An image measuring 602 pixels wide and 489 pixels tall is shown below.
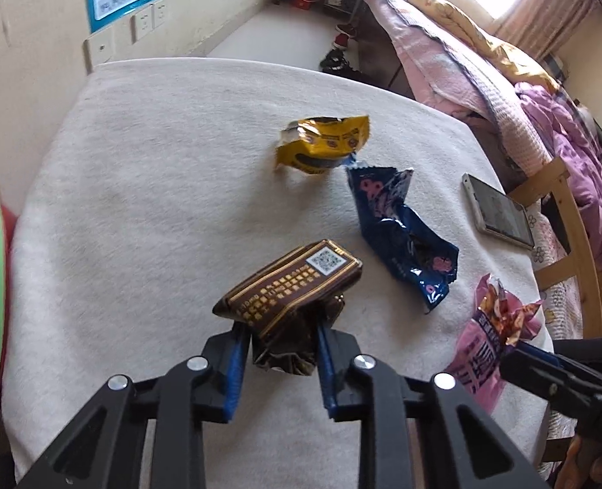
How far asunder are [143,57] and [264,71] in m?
0.597

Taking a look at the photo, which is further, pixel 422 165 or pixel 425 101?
pixel 425 101

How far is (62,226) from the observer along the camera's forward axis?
11.9cm

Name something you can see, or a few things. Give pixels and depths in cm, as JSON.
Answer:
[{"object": "table", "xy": [145, 216], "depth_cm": 14.2}, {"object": "brown wrapper", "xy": [293, 294], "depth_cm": 9.4}]

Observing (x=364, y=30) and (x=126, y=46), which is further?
(x=364, y=30)

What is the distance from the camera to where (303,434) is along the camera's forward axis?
0.398 ft

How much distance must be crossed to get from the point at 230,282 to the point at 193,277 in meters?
0.021

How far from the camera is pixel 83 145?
0.143m

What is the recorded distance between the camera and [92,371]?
3.84 inches

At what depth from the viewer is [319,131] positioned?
0.566ft

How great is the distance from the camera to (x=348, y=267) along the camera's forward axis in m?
0.106

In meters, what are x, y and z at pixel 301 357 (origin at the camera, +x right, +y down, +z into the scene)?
(0.001, 0.046, 0.103)

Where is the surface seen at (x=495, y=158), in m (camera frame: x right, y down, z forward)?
(0.406, -0.177, 0.428)

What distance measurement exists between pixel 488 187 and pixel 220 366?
345 millimetres

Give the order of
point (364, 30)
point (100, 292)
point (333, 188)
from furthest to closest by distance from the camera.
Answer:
1. point (364, 30)
2. point (333, 188)
3. point (100, 292)

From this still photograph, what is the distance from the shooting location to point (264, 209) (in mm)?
171

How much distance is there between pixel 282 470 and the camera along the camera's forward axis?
0.356 ft

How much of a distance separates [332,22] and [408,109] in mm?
2028
